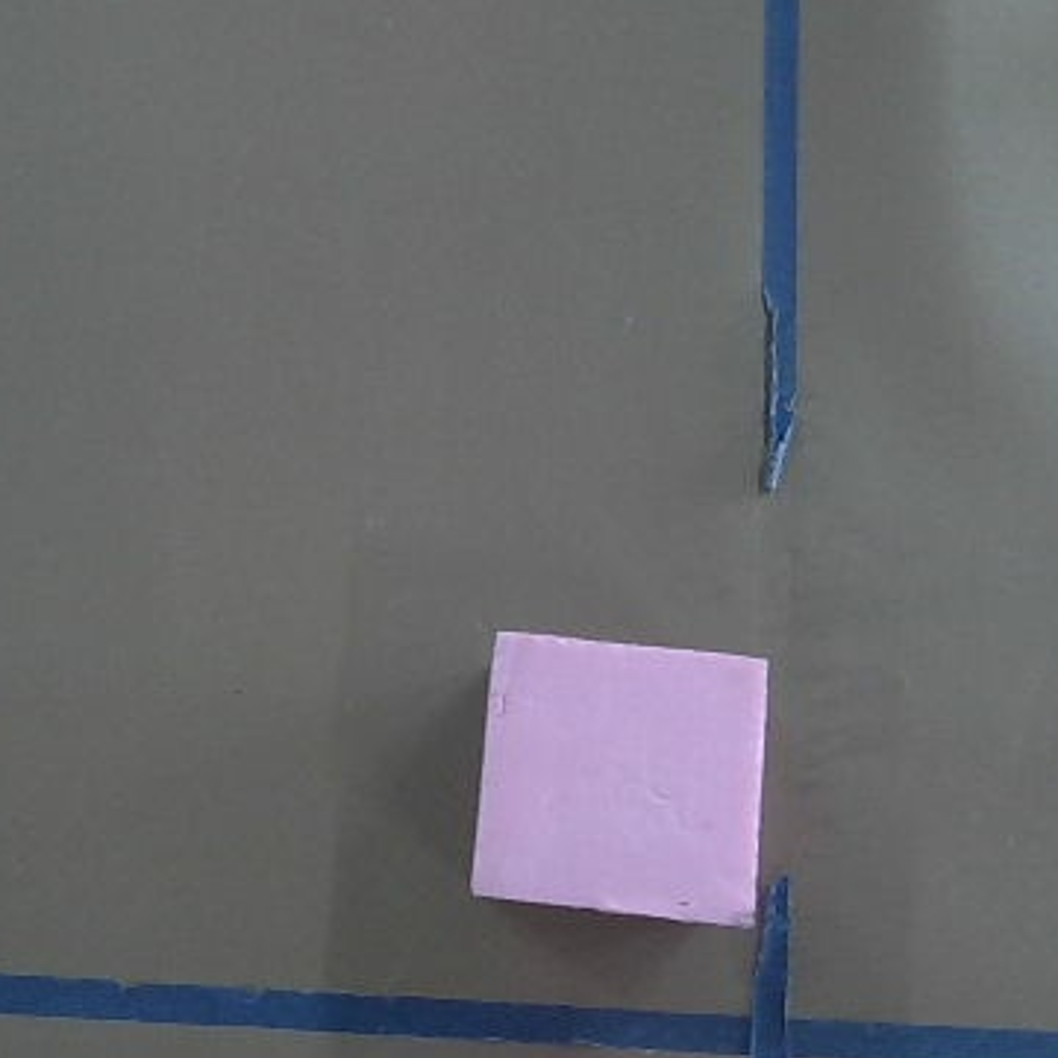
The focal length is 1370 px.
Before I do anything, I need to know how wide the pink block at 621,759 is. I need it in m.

0.061

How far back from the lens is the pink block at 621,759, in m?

0.303

